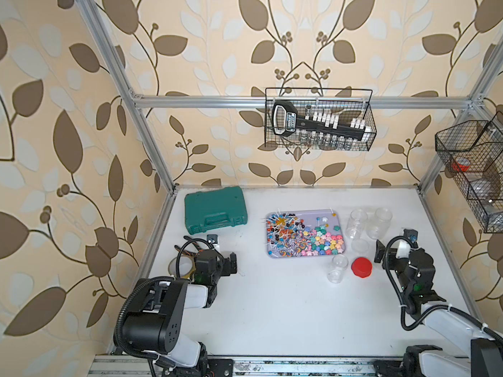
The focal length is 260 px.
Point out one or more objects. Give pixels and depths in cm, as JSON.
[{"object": "clear plastic jar lid", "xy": [358, 246], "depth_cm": 102.8}, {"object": "black socket set rack", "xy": [285, 120], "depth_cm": 87.3}, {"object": "red item in basket", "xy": [463, 168], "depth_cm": 83.0}]
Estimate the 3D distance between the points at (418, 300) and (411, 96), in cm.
69.8
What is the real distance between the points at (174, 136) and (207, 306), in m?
0.698
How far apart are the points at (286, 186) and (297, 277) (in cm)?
46.5
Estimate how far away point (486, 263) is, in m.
0.888
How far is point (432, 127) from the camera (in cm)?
101.6
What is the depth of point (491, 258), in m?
0.873
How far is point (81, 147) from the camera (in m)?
0.730
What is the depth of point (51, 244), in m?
0.638
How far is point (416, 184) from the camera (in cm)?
125.6
